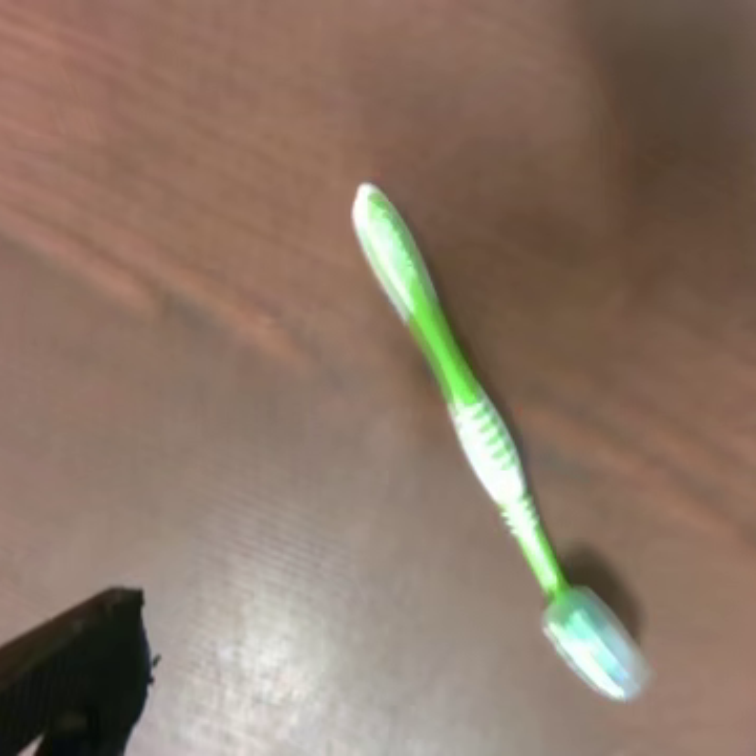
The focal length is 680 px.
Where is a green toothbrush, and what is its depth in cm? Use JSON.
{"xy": [597, 649], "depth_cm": 21.6}
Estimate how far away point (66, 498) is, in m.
0.236
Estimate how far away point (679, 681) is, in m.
0.236
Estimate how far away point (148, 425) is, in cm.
23.8
